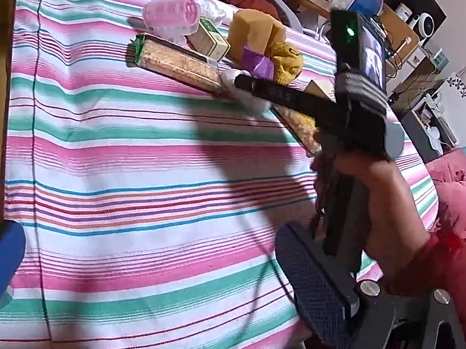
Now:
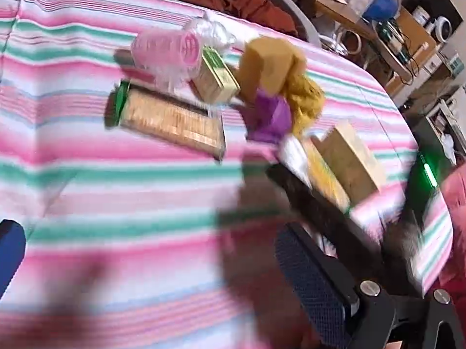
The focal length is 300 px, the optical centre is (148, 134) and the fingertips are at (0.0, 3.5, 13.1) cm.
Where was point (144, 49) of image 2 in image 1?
[153, 12]
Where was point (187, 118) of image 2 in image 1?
[191, 63]
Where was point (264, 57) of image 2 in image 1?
[250, 23]
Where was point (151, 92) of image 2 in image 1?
[162, 41]
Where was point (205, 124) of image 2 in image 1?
[205, 68]
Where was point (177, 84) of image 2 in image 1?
[180, 42]
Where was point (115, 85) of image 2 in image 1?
[130, 40]
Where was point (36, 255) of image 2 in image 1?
[78, 148]
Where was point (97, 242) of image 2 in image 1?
[126, 138]
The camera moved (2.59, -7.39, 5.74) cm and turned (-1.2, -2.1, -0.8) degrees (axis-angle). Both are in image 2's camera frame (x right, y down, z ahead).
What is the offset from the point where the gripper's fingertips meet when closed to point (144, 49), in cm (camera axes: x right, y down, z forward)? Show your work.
Match in image 1: (153, 12)
Lens distortion: too large to triangulate
Depth by eye ≈ 28.7 cm
Right of the camera ≈ -0.4 cm
Down from the camera ≈ -8.4 cm
From the fingertips = (right, down, depth) - fingertips = (-0.4, -8.4, 28.7) - (0.0, 3.5, 13.1) = (-0.4, -11.9, 15.6) cm
Would the fingertips close on that exact spot? no
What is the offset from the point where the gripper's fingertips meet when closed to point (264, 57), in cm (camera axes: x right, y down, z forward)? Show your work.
Match in image 1: (250, 23)
Lens distortion: too large to triangulate
Depth by eye ≈ 30.9 cm
Right of the camera ≈ 13.0 cm
Down from the camera ≈ -8.6 cm
From the fingertips = (right, down, depth) - fingertips = (13.0, -8.6, 30.9) - (0.0, 3.5, 13.1) = (13.0, -12.1, 17.8) cm
Would the fingertips close on that exact spot? no
